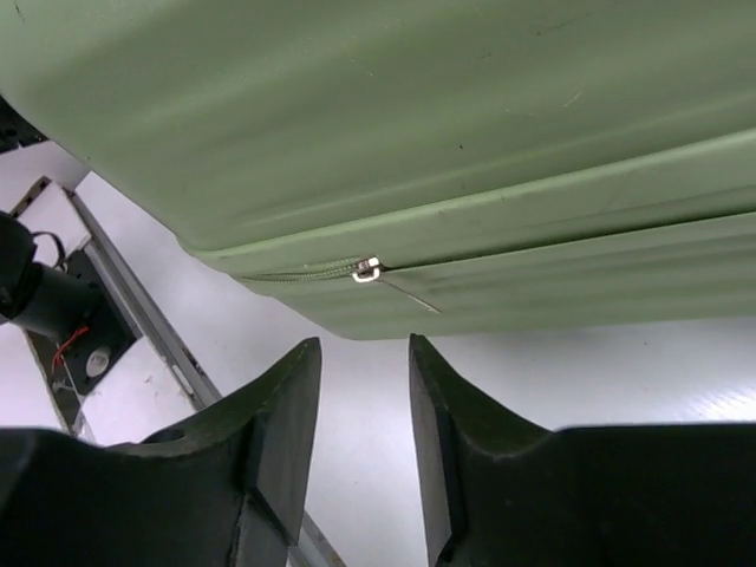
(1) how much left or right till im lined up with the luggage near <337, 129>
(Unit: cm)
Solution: Left: 0.6 cm.
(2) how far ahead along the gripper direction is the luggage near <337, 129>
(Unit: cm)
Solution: 2.8 cm.
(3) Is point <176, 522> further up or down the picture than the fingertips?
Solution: Down.
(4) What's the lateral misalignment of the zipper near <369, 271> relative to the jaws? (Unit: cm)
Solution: Right: 0.1 cm.
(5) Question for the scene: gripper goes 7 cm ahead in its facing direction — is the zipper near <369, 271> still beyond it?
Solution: No.
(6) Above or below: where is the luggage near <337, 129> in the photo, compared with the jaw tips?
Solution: Above.
